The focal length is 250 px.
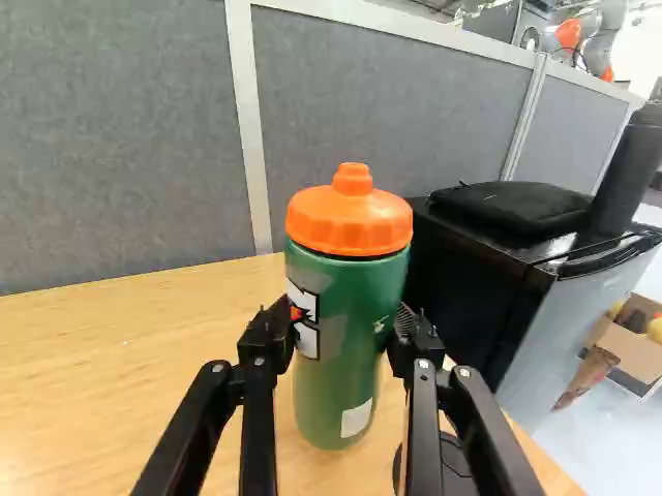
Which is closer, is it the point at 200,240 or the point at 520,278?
the point at 520,278

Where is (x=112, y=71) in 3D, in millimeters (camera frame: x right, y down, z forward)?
(-348, -286, 365)

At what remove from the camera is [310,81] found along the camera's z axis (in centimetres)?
48.8

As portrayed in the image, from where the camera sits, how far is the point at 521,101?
0.757 meters

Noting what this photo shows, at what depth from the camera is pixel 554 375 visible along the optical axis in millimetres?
627

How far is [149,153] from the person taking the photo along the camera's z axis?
0.430 meters

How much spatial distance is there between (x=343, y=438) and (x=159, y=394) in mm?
221

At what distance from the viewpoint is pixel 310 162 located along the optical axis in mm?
559

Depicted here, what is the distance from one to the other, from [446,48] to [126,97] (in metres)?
0.671

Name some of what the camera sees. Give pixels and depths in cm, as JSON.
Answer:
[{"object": "green bottle", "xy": [336, 388], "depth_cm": 15.4}, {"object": "small white label", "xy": [358, 419], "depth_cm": 17.9}]

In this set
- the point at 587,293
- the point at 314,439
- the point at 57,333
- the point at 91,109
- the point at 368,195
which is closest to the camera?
the point at 368,195

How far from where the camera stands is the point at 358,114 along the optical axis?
55.7 cm

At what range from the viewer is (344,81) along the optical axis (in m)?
0.515

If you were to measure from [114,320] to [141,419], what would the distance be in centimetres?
19.5

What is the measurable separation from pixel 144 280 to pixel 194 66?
389 mm

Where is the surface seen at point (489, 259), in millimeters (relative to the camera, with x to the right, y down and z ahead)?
(262, 3, 431)

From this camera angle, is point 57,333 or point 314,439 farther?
point 57,333

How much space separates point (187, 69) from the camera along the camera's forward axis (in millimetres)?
403
